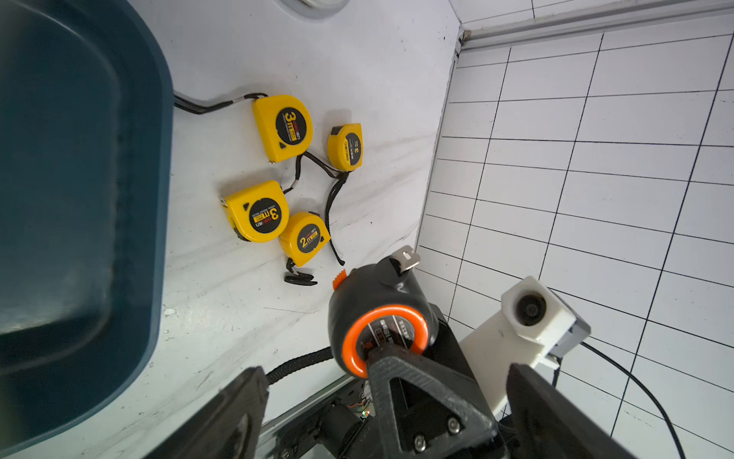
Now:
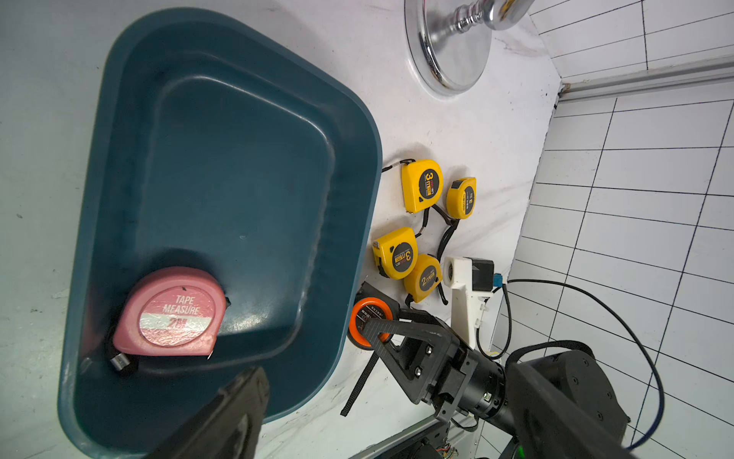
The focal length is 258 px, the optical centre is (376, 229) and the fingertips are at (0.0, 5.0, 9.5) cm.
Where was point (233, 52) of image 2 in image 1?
out of view
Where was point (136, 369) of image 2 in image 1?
out of view
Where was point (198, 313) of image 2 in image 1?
out of view
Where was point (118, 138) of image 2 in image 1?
out of view
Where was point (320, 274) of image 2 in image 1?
[127, 244]
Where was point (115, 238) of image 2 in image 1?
out of view
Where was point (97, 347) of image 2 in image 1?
out of view
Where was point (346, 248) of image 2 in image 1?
[143, 204]
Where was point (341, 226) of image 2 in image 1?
[139, 176]
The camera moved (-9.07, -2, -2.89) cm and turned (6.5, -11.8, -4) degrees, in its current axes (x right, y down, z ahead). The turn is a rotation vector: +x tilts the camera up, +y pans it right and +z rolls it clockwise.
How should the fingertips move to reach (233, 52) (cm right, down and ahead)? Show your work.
In image 1: out of view, so can't triangulate
Estimated depth: about 15.6 cm
Right of the camera: about -8.7 cm
Down from the camera: about -10.1 cm
From the fingertips = (right, down, depth) - fingertips = (-8.7, -10.1, 15.6) - (0.0, 5.0, 9.5) = (-8.7, -15.1, 6.1) cm
If I closed now, would that point be between the fingertips? no
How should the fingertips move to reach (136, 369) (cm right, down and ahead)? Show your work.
In image 1: out of view, so can't triangulate
Estimated depth: about 18.3 cm
Right of the camera: about -17.2 cm
Down from the camera: about 9.3 cm
From the fingertips = (right, down, depth) - fingertips = (-17.2, 9.3, 18.3) - (0.0, 5.0, 9.5) = (-17.2, 4.3, 8.8) cm
If I closed now, would that point be between the fingertips? no
